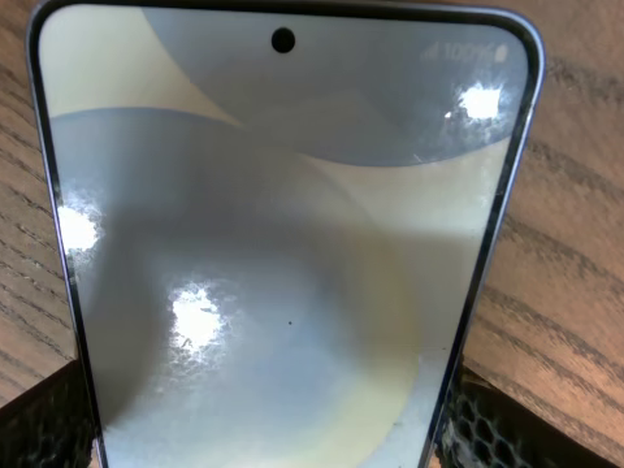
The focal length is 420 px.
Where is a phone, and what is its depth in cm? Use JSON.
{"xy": [282, 137], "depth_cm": 6.3}
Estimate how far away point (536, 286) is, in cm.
8.8
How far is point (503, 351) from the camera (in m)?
0.094
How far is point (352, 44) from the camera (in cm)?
5.8
